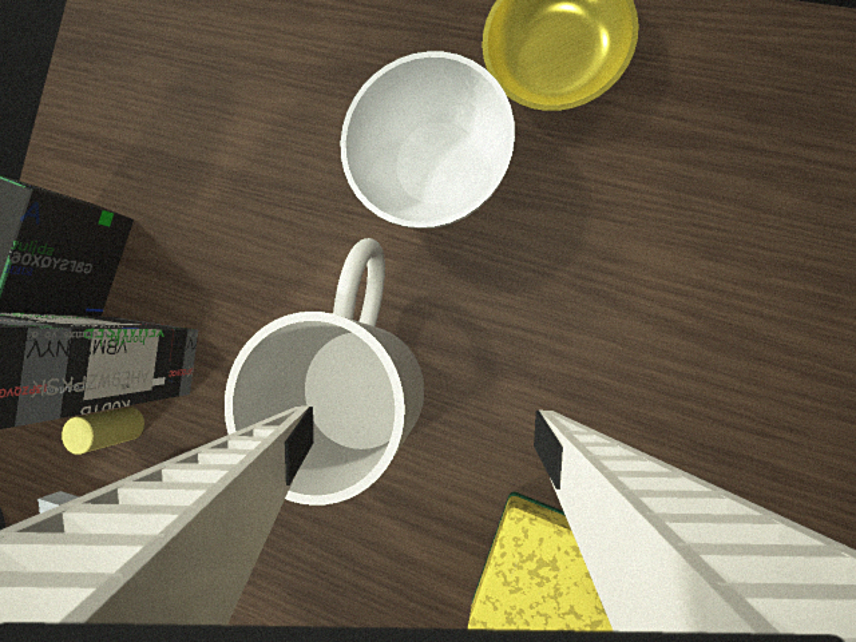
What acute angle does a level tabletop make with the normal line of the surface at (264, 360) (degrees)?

4 degrees

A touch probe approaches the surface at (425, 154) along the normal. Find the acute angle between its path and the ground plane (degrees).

90 degrees

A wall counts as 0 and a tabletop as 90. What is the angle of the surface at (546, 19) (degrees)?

85 degrees

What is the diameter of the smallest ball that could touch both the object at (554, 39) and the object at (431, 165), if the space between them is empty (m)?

0.009 m

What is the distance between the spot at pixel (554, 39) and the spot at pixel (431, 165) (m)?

0.098 m

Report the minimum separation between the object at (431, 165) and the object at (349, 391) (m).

0.012 m

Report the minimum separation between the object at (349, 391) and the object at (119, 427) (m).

0.112 m

